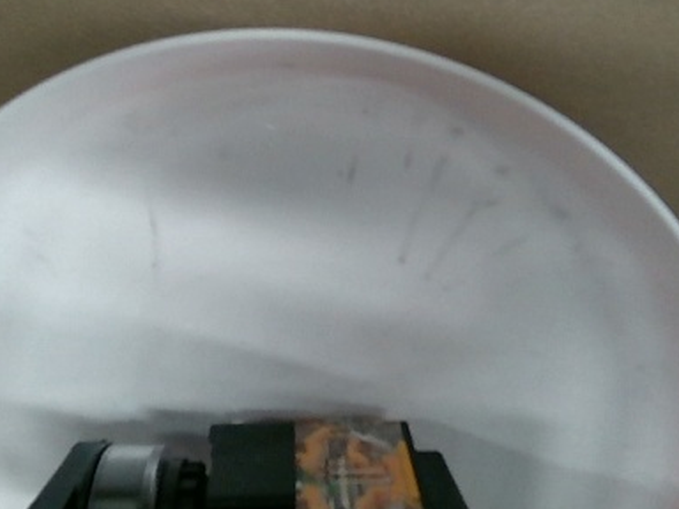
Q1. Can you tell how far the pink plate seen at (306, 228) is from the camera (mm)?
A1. 139

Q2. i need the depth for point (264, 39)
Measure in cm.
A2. 11.2

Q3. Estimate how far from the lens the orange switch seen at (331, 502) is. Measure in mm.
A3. 131

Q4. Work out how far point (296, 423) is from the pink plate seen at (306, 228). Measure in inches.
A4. 1.7

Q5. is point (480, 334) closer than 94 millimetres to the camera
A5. no

